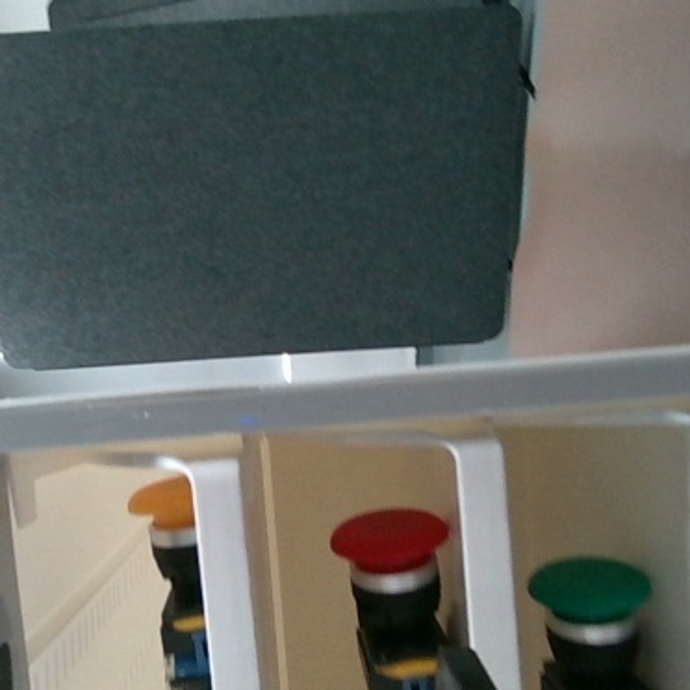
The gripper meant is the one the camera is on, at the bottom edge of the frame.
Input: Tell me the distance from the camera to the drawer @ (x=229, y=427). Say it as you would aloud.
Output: Eighteen centimetres.
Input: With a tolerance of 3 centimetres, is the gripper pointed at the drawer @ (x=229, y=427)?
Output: No.
